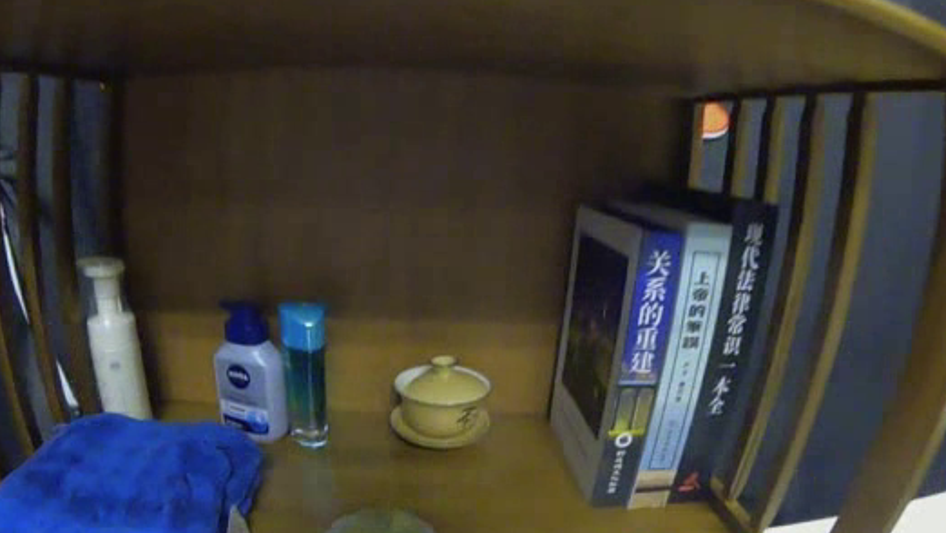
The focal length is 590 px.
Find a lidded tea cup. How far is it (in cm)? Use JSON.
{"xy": [441, 401], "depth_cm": 49.8}
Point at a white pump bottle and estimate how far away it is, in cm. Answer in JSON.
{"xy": [116, 343], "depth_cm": 45.1}
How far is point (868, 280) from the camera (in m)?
0.86
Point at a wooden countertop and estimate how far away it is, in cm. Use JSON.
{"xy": [519, 528], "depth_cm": 42.2}
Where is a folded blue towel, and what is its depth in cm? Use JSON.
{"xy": [120, 508], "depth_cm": 31.1}
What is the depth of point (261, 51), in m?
0.38
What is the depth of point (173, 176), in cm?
49.3
